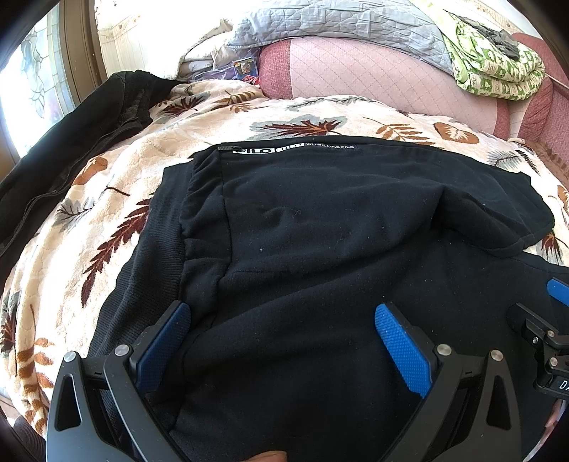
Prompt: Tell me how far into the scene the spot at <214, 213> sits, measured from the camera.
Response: 14.2cm

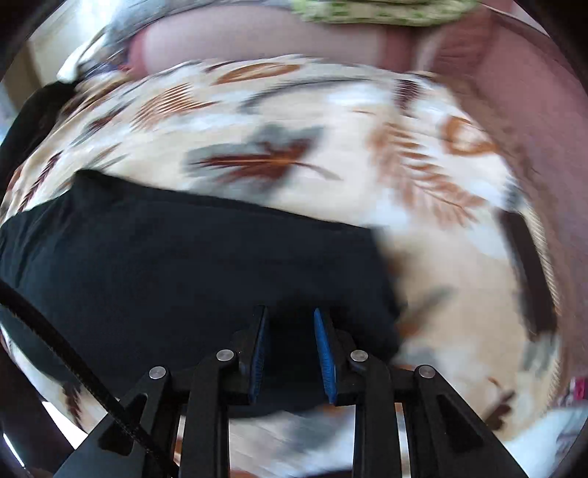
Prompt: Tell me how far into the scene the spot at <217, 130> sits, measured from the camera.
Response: 22.6cm

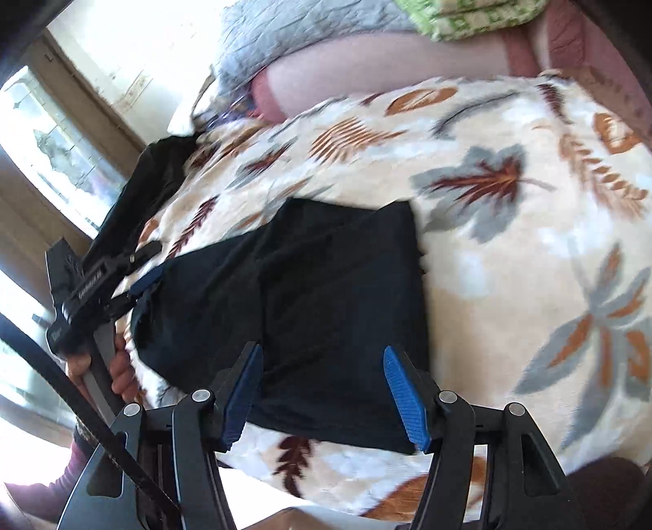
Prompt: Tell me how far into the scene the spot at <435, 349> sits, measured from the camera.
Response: 14.9cm

